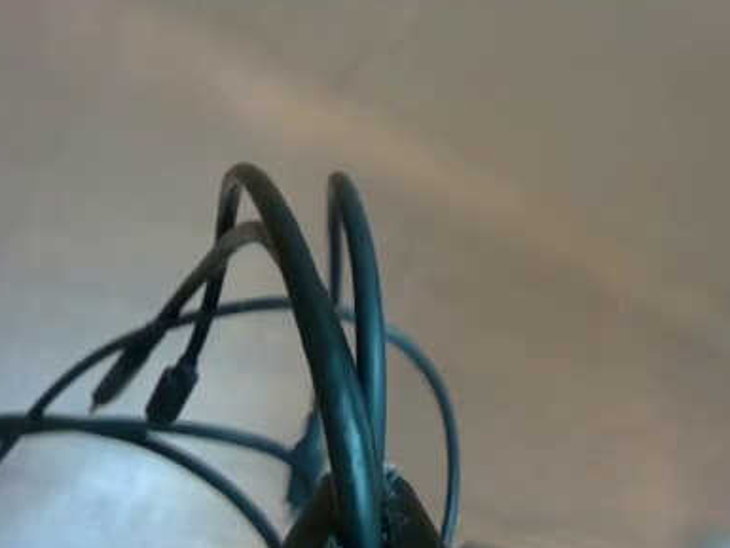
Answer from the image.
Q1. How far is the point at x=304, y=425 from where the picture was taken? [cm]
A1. The point at x=304, y=425 sits 42.6cm from the camera.

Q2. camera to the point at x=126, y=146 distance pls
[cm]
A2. The picture puts the point at x=126, y=146 at a depth of 44.7cm.

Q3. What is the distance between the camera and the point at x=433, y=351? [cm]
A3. From the viewpoint of this photo, the point at x=433, y=351 is 51.8cm away.

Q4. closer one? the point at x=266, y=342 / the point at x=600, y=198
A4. The nearer to the camera, of the point at x=266, y=342 and the point at x=600, y=198, is the point at x=266, y=342.

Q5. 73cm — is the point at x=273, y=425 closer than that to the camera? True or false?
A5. True

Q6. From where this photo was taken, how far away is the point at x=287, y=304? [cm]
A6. Looking through the camera, the point at x=287, y=304 is about 46.1cm away.

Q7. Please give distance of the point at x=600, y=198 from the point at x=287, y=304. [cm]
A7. The estimated distance from the point at x=287, y=304 to the point at x=600, y=198 is 42.6cm.

